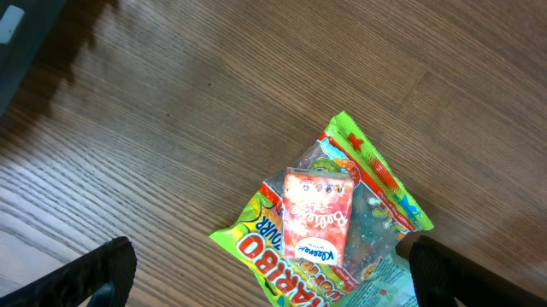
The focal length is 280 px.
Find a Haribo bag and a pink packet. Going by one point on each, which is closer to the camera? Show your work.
Haribo bag: pixel (301, 282), depth: about 24.9 cm
Pink packet: pixel (318, 194), depth: about 20.8 cm
Depths: 20.8 < 24.9
Closer to the camera: pink packet
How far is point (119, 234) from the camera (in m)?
0.26
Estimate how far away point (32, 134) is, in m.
0.24
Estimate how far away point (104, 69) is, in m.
0.24
